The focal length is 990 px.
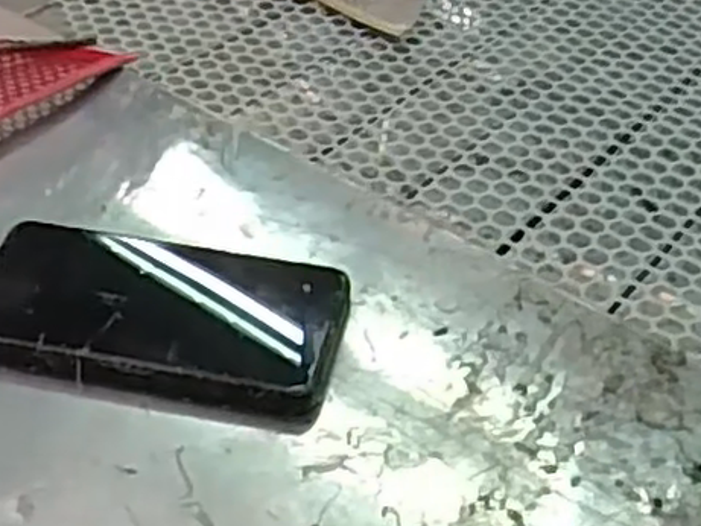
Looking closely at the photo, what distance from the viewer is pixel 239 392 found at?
40.6 centimetres

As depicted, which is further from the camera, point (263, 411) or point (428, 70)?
point (428, 70)

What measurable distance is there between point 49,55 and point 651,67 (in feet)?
1.250

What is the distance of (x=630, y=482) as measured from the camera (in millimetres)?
379

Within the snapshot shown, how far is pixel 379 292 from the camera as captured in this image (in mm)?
452

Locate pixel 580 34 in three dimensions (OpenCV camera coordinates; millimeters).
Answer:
(157, -157, 677)

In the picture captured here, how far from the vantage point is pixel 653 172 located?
0.562 m

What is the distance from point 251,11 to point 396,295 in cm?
32.7

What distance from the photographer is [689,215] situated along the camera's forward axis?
53.3 cm

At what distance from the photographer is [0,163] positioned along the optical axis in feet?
1.754

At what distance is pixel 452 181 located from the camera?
1.836 feet

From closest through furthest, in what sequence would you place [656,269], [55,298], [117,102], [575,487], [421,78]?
1. [575,487]
2. [55,298]
3. [656,269]
4. [117,102]
5. [421,78]

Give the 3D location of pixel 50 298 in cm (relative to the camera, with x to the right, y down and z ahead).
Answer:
(-13.1, 1.6, 43.2)

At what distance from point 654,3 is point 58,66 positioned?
1.367ft

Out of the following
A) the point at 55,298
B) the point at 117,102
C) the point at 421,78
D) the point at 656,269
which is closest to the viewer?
the point at 55,298

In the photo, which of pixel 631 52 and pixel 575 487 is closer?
pixel 575 487

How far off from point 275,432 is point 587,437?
12.4 centimetres

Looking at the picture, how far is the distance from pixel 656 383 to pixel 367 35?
351 millimetres

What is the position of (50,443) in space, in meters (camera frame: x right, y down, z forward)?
(-0.119, 0.071, 0.392)

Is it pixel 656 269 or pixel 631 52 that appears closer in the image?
pixel 656 269

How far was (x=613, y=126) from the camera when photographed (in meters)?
0.595

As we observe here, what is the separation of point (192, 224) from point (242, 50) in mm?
212

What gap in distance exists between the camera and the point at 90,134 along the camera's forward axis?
1.790 ft
